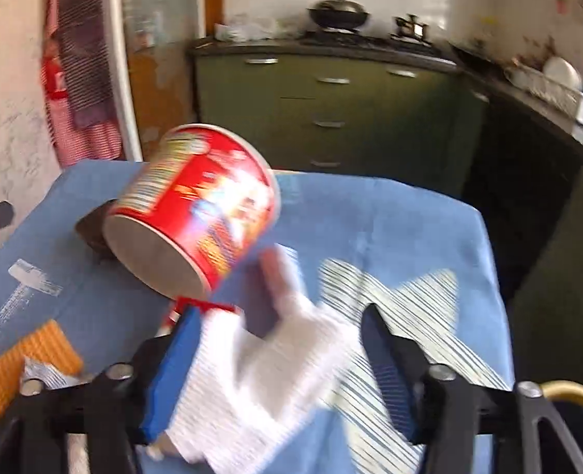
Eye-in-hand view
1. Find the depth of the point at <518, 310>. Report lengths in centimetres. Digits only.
82.7
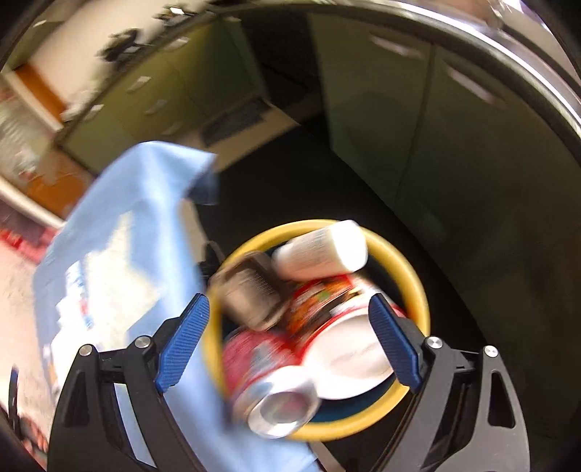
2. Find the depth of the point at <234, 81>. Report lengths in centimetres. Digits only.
121.0
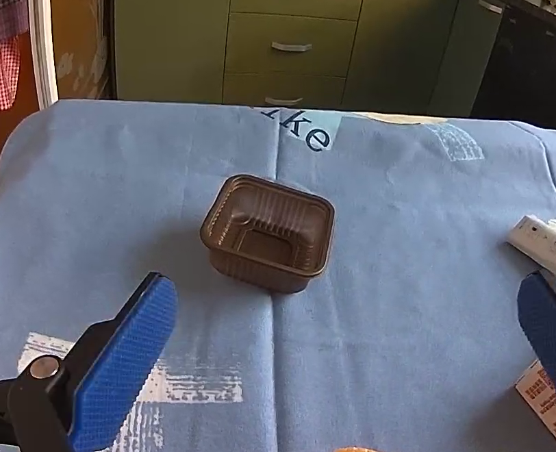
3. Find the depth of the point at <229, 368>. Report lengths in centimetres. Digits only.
20.5
